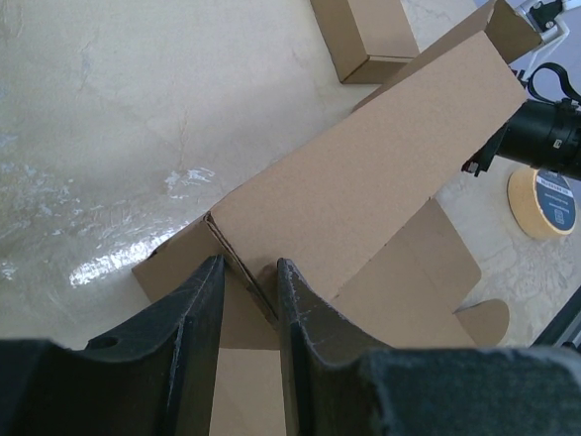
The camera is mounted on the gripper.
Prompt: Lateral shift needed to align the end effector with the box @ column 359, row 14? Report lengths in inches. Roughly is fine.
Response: 4 inches to the right

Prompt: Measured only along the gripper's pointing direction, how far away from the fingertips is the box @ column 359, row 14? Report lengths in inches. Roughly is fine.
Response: 14 inches

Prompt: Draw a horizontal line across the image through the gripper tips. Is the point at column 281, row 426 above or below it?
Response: below

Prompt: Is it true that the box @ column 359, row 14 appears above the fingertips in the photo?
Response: yes

